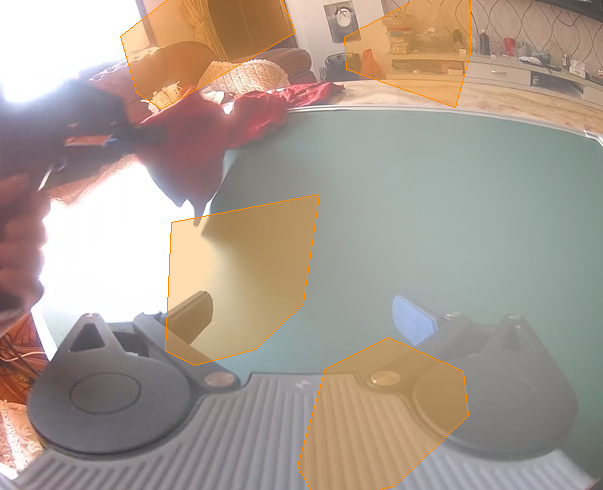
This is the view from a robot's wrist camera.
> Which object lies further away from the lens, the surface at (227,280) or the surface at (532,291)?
the surface at (227,280)
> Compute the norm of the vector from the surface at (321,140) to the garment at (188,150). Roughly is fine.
20 cm
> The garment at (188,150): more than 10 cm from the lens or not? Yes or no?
yes
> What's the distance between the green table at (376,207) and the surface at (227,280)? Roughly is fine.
15 cm
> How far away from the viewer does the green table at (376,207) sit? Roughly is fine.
26 cm
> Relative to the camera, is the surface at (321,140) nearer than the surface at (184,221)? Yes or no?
no
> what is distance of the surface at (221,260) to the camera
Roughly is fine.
26 cm
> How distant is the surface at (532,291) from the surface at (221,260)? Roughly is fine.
27 cm
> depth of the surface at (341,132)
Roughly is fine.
41 cm
